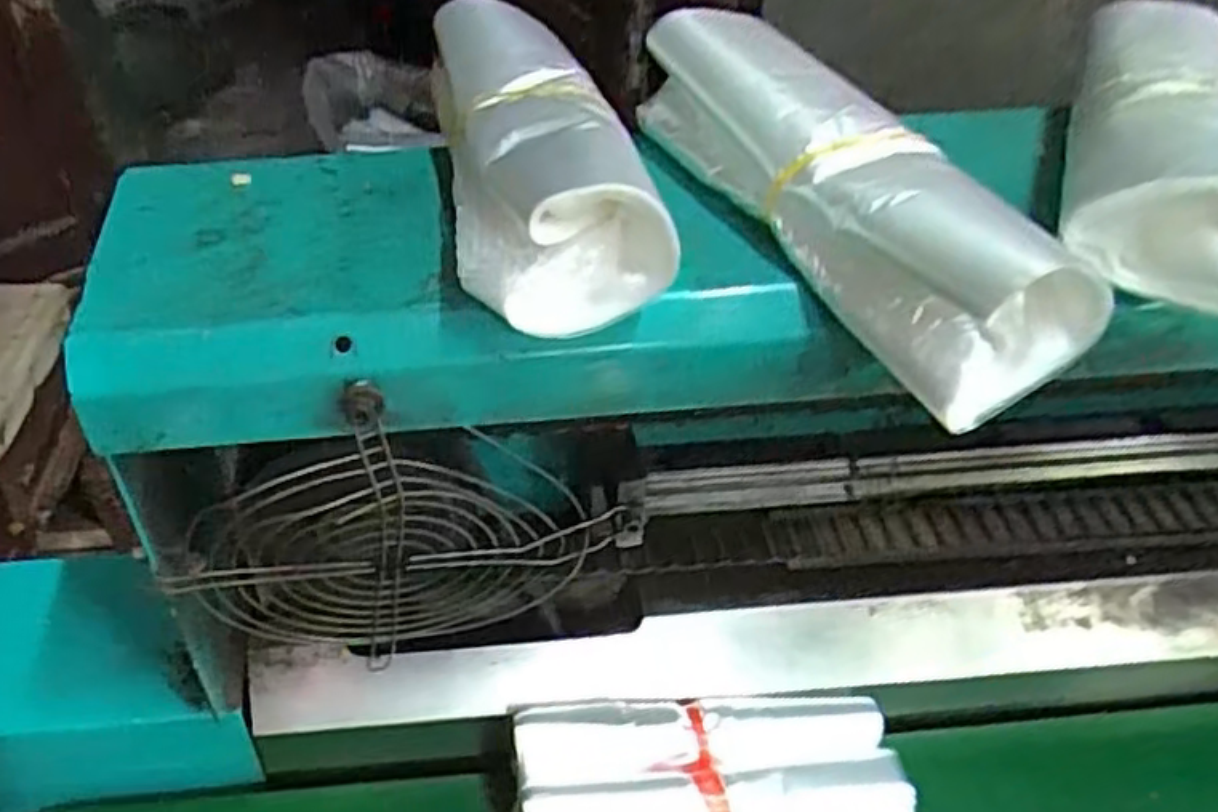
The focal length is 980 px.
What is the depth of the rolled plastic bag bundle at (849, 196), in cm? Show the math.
Opposite edges: (677, 9), (1051, 380)
Actual span ≈ 19.8 cm
Span in pixels = √((1051 − 677)² + (380 − 9)²) = 527 px
Depth = focal length × actual span / span in pixels = 980 × 19.8 / 527 = 36.8 cm
